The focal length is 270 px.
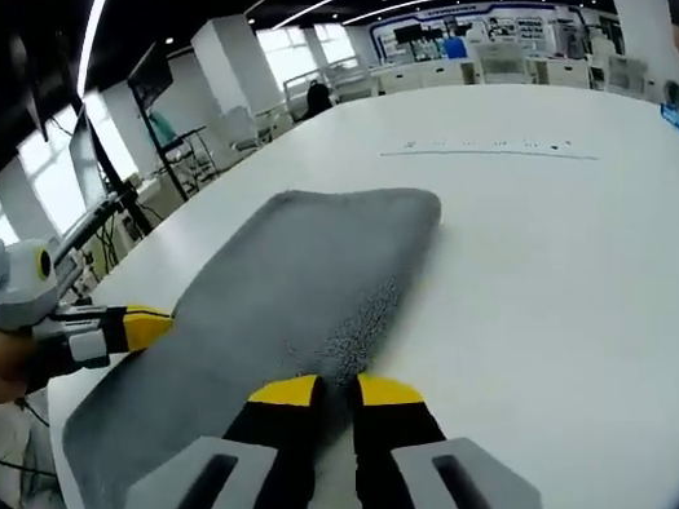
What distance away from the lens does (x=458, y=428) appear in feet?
0.31

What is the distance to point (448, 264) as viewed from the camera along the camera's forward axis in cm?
17.1

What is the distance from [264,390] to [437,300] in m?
0.11

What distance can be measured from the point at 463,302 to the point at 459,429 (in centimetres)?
7.3

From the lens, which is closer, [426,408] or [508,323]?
[426,408]

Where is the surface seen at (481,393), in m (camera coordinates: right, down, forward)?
(0.066, 0.064, 0.102)

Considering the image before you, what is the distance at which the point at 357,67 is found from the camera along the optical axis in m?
2.27

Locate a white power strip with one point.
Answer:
[489,149]

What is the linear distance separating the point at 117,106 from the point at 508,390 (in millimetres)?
5286

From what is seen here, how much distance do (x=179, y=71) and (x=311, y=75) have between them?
10.062 feet

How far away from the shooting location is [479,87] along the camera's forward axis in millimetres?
623

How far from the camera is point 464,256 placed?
17.1cm

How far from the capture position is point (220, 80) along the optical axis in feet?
11.12

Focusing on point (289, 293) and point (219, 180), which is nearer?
point (289, 293)

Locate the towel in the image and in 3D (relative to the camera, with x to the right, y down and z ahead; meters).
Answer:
(276, 288), at (-0.040, 0.022, 0.171)

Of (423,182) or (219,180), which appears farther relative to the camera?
(219,180)

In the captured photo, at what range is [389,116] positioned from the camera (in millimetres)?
538

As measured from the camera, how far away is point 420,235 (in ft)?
0.55

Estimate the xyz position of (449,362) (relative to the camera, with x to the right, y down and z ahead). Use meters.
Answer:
(0.055, 0.054, 0.121)
